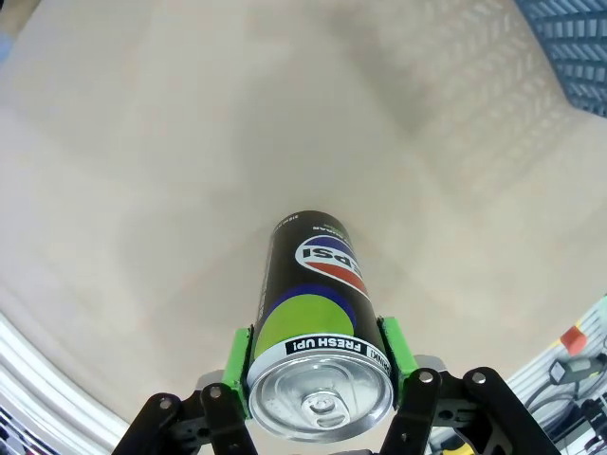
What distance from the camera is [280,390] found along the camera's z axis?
10.8cm

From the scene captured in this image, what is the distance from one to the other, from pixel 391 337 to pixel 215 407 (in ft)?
0.224

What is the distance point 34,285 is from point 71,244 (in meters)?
0.082

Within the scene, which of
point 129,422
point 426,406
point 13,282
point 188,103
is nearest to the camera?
point 426,406

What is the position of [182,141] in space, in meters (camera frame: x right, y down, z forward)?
(-0.084, -0.063, 0.223)

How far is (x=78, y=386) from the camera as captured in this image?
319 mm

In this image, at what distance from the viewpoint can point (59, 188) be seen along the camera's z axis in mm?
230

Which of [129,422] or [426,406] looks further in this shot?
[129,422]

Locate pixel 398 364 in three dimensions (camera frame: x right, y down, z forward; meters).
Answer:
(0.032, 0.045, 0.108)

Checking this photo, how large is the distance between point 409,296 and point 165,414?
0.227 meters

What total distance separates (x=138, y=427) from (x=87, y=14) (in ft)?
0.857

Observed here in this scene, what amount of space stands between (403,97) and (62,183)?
268 millimetres

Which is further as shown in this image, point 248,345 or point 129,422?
point 129,422

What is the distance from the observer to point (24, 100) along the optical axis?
19.8 centimetres

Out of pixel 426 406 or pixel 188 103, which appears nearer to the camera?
pixel 426 406

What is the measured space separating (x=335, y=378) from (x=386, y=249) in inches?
6.48

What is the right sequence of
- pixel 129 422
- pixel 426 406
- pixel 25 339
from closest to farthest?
1. pixel 426 406
2. pixel 25 339
3. pixel 129 422

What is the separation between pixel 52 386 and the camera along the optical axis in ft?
1.034

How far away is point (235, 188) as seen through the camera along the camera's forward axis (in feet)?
0.777

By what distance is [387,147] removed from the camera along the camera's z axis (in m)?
0.229

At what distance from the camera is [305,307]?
12.4 centimetres

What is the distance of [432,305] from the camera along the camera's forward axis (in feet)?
0.921

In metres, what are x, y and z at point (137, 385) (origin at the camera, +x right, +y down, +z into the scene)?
(-0.179, 0.163, 0.315)
